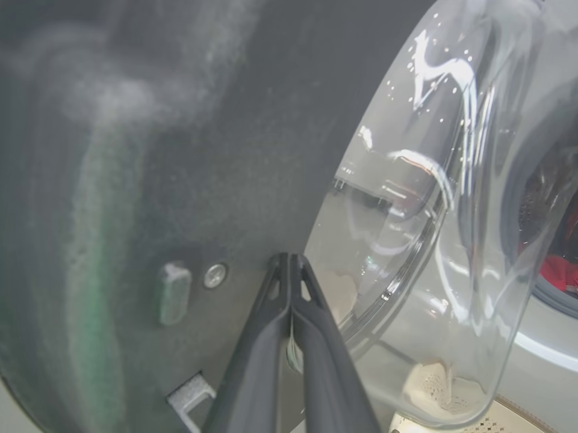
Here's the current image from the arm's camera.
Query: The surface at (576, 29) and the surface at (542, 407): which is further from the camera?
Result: the surface at (542, 407)
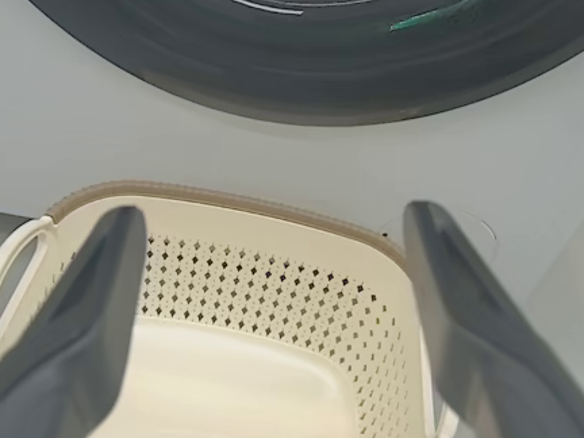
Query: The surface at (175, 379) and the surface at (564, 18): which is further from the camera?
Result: the surface at (175, 379)
